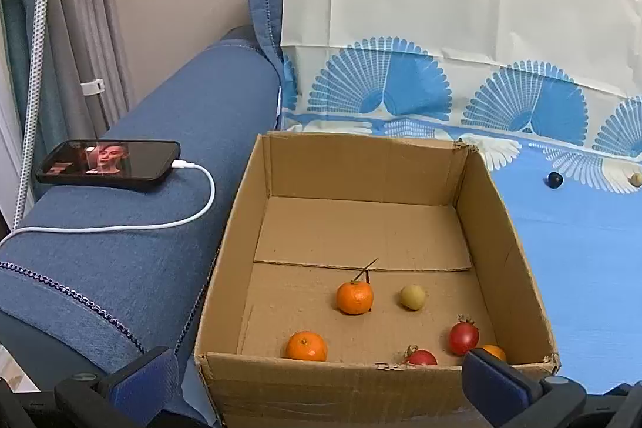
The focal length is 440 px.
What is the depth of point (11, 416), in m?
0.07
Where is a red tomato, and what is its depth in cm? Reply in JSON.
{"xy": [463, 337], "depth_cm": 41.0}
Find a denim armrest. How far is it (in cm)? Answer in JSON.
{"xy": [130, 241], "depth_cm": 37.0}
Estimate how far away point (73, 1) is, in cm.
65.6
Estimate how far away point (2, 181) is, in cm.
92.7
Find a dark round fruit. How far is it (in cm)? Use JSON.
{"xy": [554, 180], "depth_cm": 68.2}
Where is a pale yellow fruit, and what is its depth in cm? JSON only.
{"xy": [413, 297], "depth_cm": 46.2}
